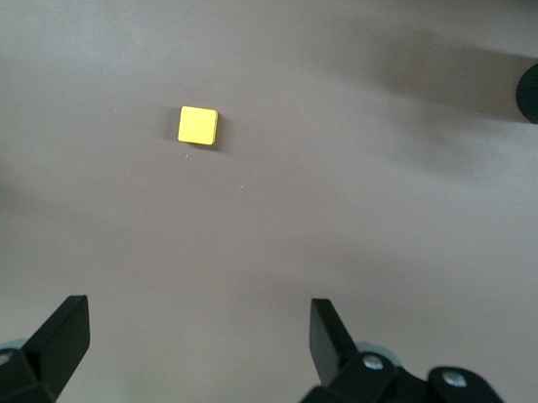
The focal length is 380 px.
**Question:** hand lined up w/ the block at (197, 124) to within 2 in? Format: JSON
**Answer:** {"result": false}

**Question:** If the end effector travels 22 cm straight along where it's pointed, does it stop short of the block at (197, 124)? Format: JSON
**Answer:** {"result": true}

